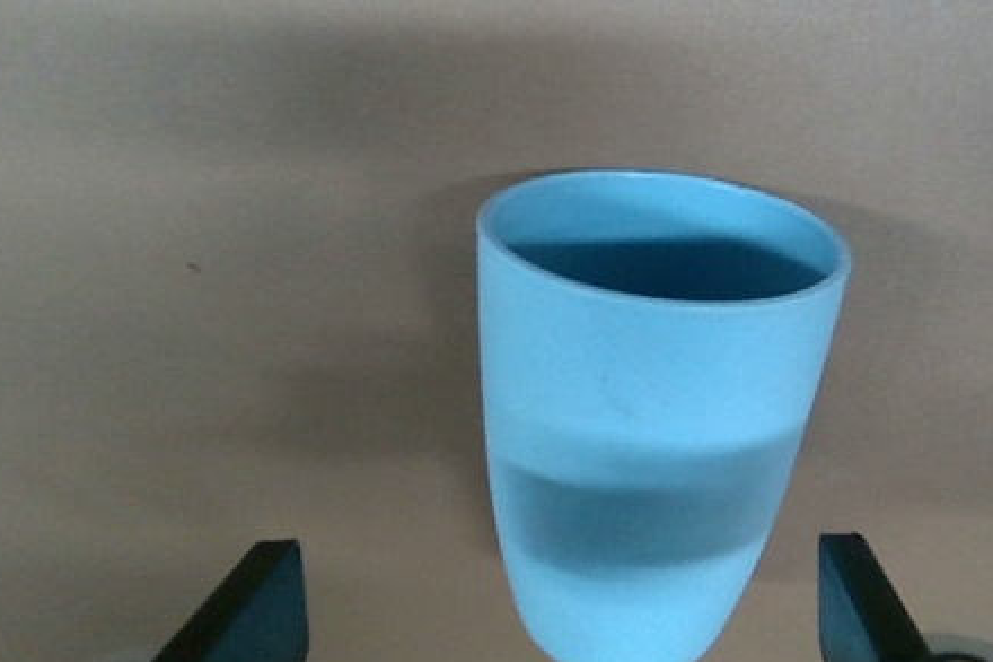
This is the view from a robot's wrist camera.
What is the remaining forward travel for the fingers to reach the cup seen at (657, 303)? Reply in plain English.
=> Moving straight along its axis, the tool tip reaches the level of the cup seen at (657, 303) after 0.009 m.
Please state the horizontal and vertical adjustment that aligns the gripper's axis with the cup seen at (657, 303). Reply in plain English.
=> The sideways and vertical offset from the gripper's axis to the cup seen at (657, 303) is 0.018 m right and 0.047 m up.
